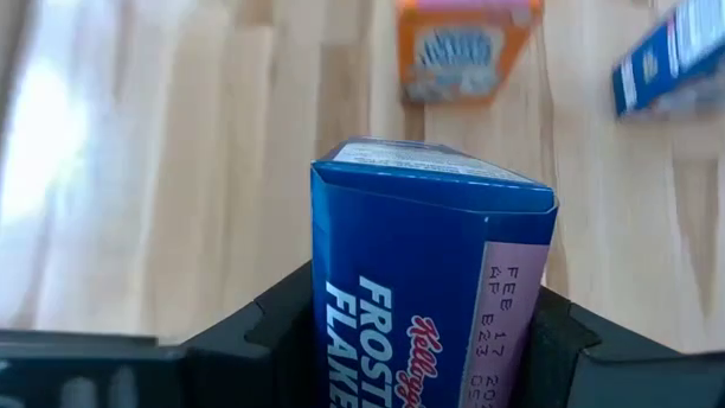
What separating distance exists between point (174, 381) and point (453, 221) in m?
0.04

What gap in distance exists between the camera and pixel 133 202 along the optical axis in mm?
321

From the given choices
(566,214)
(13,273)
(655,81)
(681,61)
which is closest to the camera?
(681,61)

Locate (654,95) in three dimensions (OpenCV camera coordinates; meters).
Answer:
(0.187, -0.069, 0.240)

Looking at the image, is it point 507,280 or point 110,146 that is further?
point 110,146

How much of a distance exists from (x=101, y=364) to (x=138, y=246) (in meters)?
0.32

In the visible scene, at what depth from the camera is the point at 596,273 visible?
27.1 centimetres

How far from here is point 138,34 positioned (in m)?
0.35

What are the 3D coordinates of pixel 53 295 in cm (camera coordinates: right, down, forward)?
(-25.2, 7.5, 31.5)

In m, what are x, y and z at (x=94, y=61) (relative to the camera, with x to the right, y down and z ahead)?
(-0.244, -0.130, 0.350)

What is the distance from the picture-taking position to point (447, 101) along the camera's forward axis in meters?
0.29

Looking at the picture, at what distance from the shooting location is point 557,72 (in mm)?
300

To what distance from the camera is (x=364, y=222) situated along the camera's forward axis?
64 millimetres

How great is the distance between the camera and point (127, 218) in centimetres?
31.9

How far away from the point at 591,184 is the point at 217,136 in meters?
0.30

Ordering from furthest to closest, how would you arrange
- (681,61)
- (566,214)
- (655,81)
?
(566,214)
(655,81)
(681,61)

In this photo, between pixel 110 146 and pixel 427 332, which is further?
pixel 110 146

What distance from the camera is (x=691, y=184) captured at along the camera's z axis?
0.899 feet

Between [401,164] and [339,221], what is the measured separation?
0.01m

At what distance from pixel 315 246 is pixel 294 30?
31.2cm

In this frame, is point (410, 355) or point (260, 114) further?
point (260, 114)

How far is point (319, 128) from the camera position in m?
0.31

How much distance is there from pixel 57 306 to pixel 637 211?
0.46 metres
